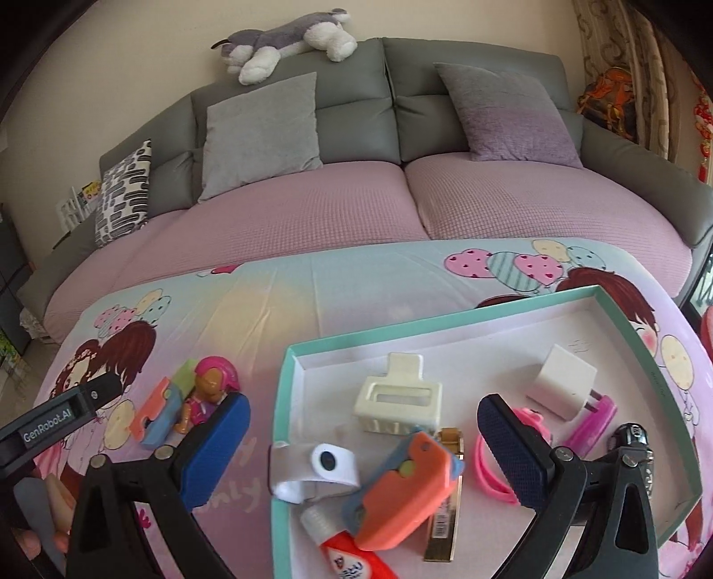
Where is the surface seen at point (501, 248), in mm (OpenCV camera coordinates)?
(174, -82, 301)

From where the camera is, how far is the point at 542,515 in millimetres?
41

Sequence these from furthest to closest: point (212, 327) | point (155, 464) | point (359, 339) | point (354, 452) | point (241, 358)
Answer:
point (212, 327), point (241, 358), point (359, 339), point (354, 452), point (155, 464)

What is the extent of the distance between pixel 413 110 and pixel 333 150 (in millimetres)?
298

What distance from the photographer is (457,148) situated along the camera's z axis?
2.289ft

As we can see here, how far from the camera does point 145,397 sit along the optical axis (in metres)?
0.216

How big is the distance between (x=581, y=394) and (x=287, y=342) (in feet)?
0.791

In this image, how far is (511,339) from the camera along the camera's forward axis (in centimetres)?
20.3

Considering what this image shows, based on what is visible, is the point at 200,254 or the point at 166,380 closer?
the point at 166,380

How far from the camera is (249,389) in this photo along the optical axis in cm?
21.5

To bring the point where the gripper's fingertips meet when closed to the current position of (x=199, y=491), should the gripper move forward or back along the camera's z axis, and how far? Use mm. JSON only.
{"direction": "back", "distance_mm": 68}

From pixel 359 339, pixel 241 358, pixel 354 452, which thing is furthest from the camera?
pixel 241 358

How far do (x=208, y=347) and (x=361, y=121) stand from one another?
31.99 inches

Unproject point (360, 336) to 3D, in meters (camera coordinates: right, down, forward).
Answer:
(-0.001, 0.016, 0.202)

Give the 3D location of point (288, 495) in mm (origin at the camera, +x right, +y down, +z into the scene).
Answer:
(-39, 96, 119)

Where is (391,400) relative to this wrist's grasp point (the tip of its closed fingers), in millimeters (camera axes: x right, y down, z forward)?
(17, 16, 33)

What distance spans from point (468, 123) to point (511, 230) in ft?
1.506

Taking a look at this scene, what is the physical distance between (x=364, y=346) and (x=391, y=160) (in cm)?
78.5

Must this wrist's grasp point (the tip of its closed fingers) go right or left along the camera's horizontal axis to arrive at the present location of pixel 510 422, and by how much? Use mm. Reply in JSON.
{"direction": "right", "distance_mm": 51}

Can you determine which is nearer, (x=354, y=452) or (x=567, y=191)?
(x=354, y=452)

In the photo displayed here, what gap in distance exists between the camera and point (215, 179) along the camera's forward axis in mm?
667

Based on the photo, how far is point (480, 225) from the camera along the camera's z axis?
1.277ft

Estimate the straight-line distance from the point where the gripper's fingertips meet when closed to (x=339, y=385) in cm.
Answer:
7.8

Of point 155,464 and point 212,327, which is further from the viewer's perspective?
point 212,327

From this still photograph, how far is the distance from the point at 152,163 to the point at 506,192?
1.278 m

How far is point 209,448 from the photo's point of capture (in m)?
0.073

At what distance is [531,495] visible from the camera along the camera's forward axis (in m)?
0.057
